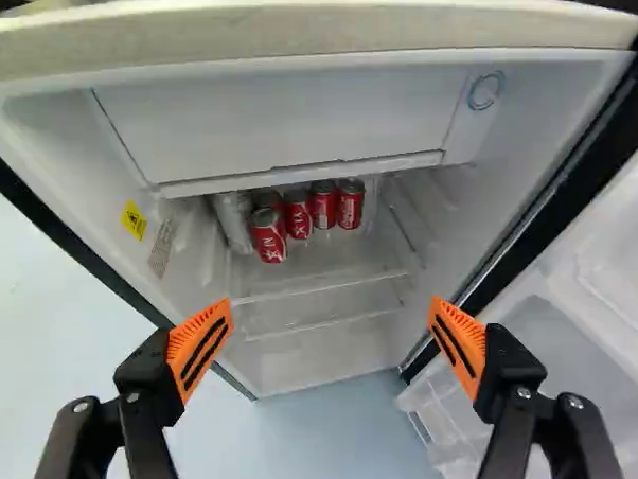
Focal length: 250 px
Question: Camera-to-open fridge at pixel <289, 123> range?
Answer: The open fridge at pixel <289, 123> sits 24.5 centimeters from the camera.

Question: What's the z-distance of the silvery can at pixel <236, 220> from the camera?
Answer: From the lens, the silvery can at pixel <236, 220> is about 46.3 centimeters away.

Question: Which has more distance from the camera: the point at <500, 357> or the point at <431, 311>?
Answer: Of the pair the point at <431, 311> and the point at <500, 357>, the one farther out is the point at <431, 311>.

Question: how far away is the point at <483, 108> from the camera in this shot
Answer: Along the camera's viewing axis, the point at <483, 108> is 26.9 centimeters out.

